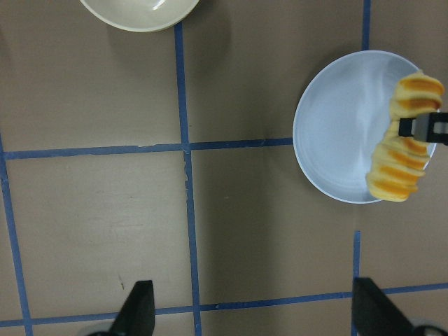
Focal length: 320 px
Prompt: I want to touch the plate at (x=341, y=119). How should I move, in my own frame in cm? Roughly is fine.
Response: Go 14 centimetres to the right, 9 centimetres up and 29 centimetres forward.

